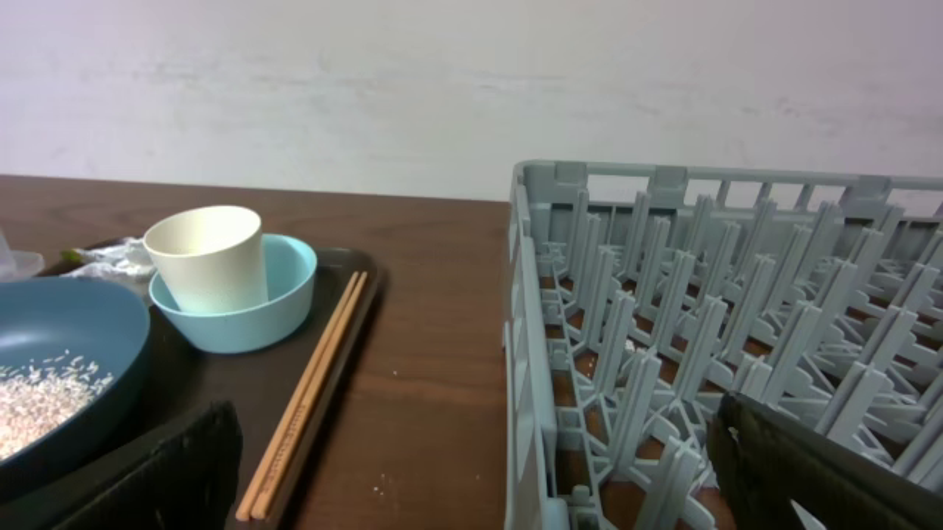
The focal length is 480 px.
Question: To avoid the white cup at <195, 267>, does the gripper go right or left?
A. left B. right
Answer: B

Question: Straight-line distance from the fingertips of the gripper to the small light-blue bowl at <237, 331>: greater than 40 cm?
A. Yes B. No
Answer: B

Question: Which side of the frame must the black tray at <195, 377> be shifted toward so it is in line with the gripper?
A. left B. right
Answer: B

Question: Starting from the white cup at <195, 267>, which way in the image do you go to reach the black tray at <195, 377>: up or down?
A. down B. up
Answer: A

